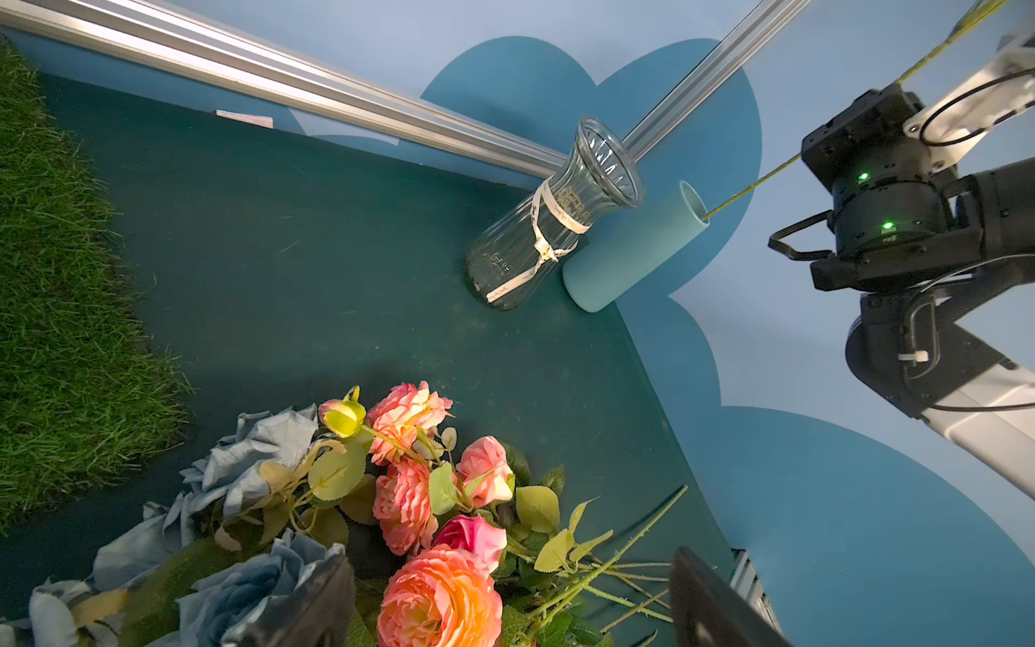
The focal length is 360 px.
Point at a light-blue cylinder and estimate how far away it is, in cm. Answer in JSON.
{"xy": [605, 268], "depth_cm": 55.0}
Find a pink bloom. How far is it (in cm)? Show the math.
Pixel: (483, 459)
Opposite edges: (473, 443), (495, 501)
Size in pixels = √((495 - 473)² + (501 - 443)²) = 62 px
Real size ≈ 5.5 cm
Distance from the camera = focal length · real size / size in pixels = 360 · 5.5 / 62 = 31.9 cm
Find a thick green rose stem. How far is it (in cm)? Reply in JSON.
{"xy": [562, 600], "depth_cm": 33.7}
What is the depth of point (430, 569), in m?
0.22
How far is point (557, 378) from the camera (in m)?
0.50
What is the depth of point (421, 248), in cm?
43.0
